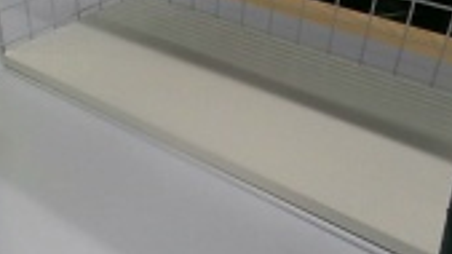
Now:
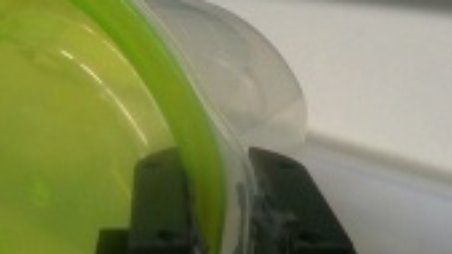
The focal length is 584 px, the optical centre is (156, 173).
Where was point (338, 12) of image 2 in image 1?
[235, 86]
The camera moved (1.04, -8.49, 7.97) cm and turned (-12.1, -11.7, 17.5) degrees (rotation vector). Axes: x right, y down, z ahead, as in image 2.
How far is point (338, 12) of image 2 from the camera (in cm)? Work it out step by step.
Match in image 1: (235, 86)
Lens distortion: small
With the camera's turn undone = (235, 86) rotated by (12.1, 11.7, -17.5) degrees = (315, -94)
Shift in y = -94 − 12 = -106 px
Pixels from centre = -94 − 173 = -267 px
Depth = (focal length × move down − pixels from centre × move ahead) ÷ shift = (584 × (-8.49) − (-267) × 7.97) ÷ (-106) = (-4958.16 − (-2127.99)) ÷ (-106) = -2830.17 ÷ (-106) = 26.7 cm
